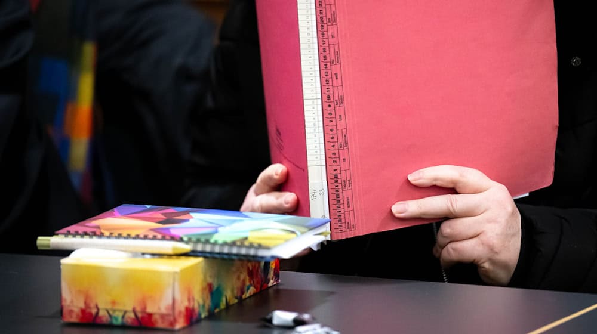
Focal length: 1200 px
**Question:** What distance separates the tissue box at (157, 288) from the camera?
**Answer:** Roughly 92.1 centimetres.

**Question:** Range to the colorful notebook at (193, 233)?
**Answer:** About 96.9 centimetres.

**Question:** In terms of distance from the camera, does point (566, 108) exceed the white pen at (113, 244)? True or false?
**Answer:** True

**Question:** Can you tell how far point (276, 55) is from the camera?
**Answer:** Depth: 122.1 centimetres.

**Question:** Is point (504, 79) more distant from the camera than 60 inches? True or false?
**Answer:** False

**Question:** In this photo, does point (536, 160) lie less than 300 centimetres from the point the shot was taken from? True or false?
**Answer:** True

